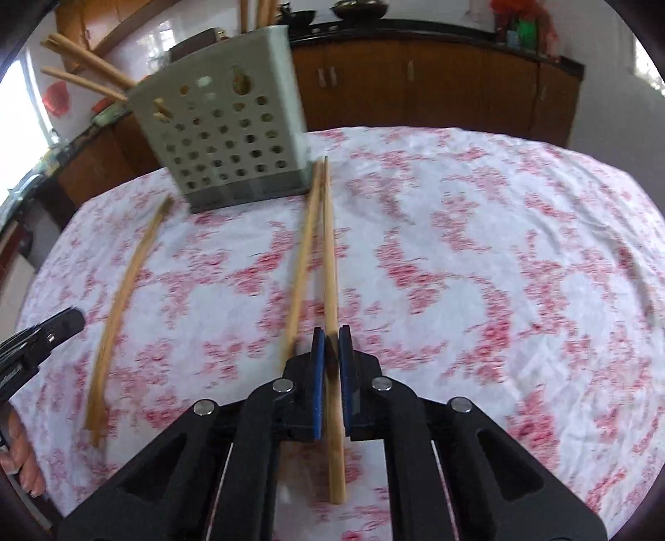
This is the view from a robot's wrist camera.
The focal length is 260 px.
Q: I'd like the distance from the camera to the point at (433, 89). Tell me briefly.
A: Depth: 97.9 centimeters.
Q: Depth of the holder located at (233, 137) from the viewer? Tell me briefly.
A: About 16.9 centimeters from the camera.
Q: What depth would a depth sensor at the camera report for the point at (452, 322)? Tell me briefly.
A: Its depth is about 12.6 centimeters.
Q: Which is farther away in this picture, the point at (318, 283) or the point at (366, 337)? Tell me briefly.
A: The point at (318, 283) is further.
Q: what is distance of the point at (452, 251) to the camera
Tell me briefly.
A: Around 15.6 centimeters.
Q: From the camera, how far is the point at (258, 321)? Tell me briefly.
A: Close to 14.4 centimeters.
